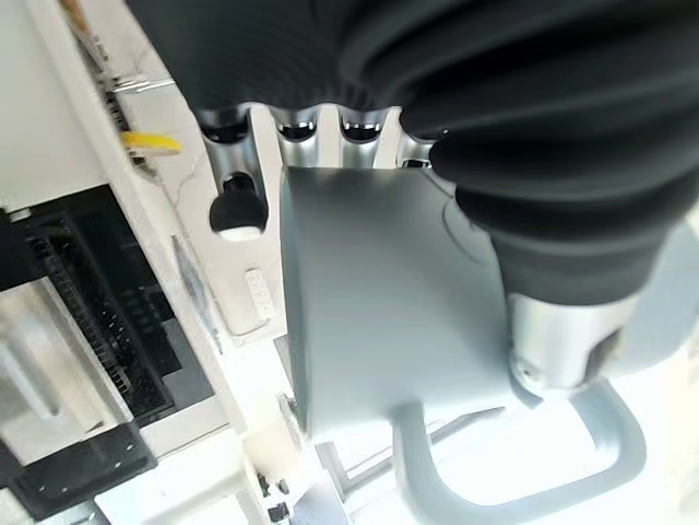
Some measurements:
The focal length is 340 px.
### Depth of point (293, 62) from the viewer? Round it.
0.06 metres

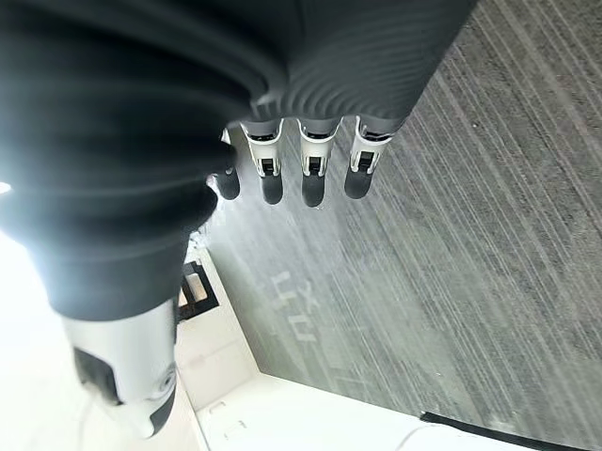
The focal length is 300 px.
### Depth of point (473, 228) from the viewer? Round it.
0.70 metres

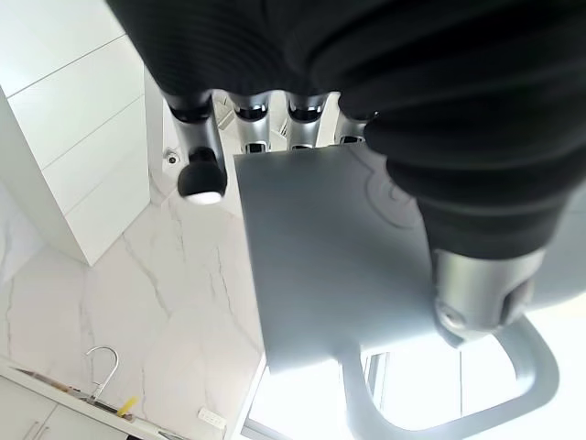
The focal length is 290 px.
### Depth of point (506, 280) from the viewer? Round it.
0.07 metres

